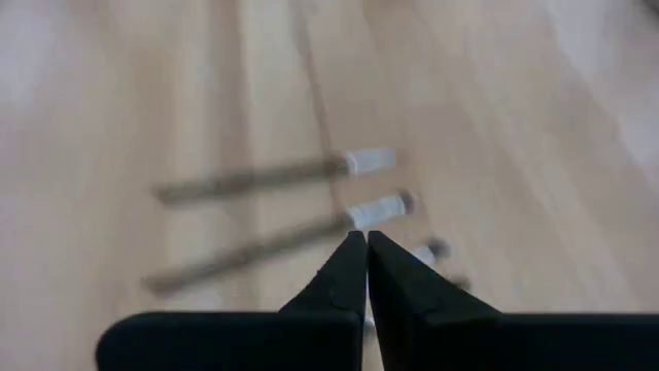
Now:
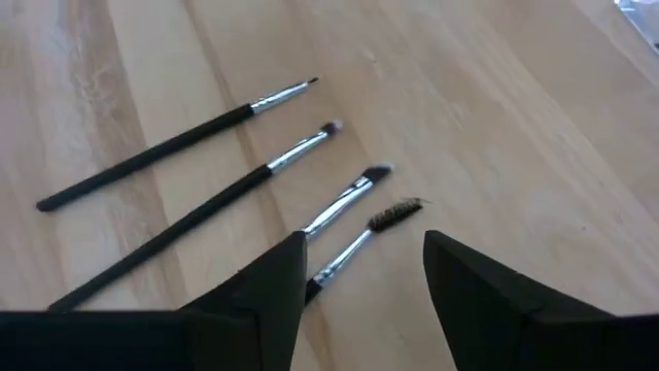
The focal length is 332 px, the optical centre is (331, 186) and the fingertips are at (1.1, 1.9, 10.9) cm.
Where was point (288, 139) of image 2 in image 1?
[370, 197]
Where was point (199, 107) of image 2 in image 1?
[300, 143]
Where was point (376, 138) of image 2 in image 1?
[440, 216]
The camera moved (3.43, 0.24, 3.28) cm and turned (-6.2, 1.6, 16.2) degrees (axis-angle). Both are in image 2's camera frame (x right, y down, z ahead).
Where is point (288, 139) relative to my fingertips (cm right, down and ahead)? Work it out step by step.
Same point in image 1: (370, 197)
Lens distortion: small
With the camera's turn undone = (370, 197) rotated by (6.2, -1.6, -16.2) degrees = (357, 151)
Shift in x = 357 − 288 = 69 px
Pixels from centre = 357 − 331 = 26 px
Depth = (focal length × move right − pixels from centre × move ahead) ÷ shift = (332 × 3.43 − 26 × 3.28) ÷ 69 = (1138.76 − 85.28) ÷ 69 = 1053.48 ÷ 69 = 15.3 cm
Right of the camera = (x − centre x) × depth ÷ focal length = (288 − 331) × 15.3 ÷ 332 = -2.0 cm
Down from the camera = (y − centre y) × depth ÷ focal length = (139 − 186) × 15.3 ÷ 332 = -2.2 cm
Offset = (right, down, depth) − fingertips = (-2.0, -2.2, 15.3) − (1.1, 1.9, 10.9) = (-3.1, -4.1, 4.4) cm
Between the fingers? no
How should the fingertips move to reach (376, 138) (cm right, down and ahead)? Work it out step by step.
Same point in image 1: (440, 216)
Lens distortion: small
With the camera's turn undone = (440, 216) rotated by (6.2, -1.6, -16.2) degrees = (429, 150)
Shift in x = 429 − 376 = 53 px
Pixels from centre = 429 − 331 = 98 px
Depth = (focal length × move right − pixels from centre × move ahead) ÷ shift = (332 × 3.43 − 98 × 3.28) ÷ 53 = (1138.76 − 321.44) ÷ 53 = 817.32 ÷ 53 = 15.4 cm
Right of the camera = (x − centre x) × depth ÷ focal length = (376 − 331) × 15.4 ÷ 332 = 2.1 cm
Down from the camera = (y − centre y) × depth ÷ focal length = (138 − 186) × 15.4 ÷ 332 = -2.2 cm
Offset = (right, down, depth) − fingertips = (2.1, -2.2, 15.4) − (1.1, 1.9, 10.9) = (1.0, -4.1, 4.5) cm
Between the fingers? no
